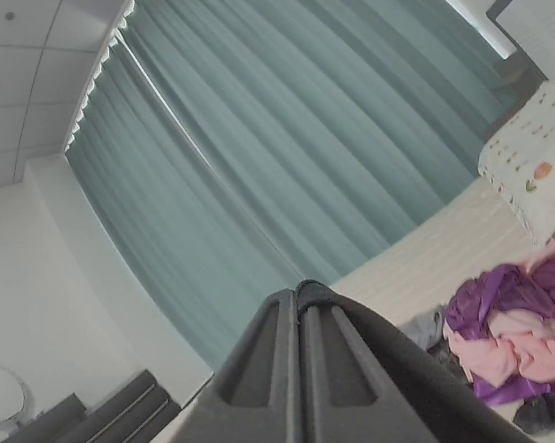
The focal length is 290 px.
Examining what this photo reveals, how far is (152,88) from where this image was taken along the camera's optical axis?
196.8 cm

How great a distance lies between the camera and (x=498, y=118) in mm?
1154

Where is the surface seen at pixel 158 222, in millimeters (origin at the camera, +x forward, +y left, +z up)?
(2436, 1005, -39)

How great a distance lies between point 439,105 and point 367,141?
42.4 cm

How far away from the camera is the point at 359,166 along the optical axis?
154.2 centimetres

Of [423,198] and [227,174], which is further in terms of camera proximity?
[227,174]

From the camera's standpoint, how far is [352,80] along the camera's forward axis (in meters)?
1.378

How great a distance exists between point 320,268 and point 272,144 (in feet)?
2.733

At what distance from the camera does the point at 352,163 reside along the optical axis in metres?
1.551

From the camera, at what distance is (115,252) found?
9.253 ft

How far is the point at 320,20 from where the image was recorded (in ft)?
4.303

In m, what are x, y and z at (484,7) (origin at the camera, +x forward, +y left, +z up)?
(0.778, -0.825, 0.788)

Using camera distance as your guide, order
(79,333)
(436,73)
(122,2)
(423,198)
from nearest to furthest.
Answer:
(436,73) < (423,198) < (122,2) < (79,333)

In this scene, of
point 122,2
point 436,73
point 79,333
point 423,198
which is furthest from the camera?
point 79,333

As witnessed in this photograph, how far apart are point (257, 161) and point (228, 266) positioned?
869mm

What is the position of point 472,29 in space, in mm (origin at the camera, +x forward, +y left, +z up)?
(1037, -963, 879)

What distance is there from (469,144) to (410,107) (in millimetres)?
361

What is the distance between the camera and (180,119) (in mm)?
1940

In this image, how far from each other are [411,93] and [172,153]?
66.63 inches

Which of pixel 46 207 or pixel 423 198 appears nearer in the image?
pixel 423 198

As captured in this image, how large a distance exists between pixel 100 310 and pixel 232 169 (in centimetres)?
189.9

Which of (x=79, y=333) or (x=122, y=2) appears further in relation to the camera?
(x=79, y=333)

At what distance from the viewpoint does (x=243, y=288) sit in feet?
7.396
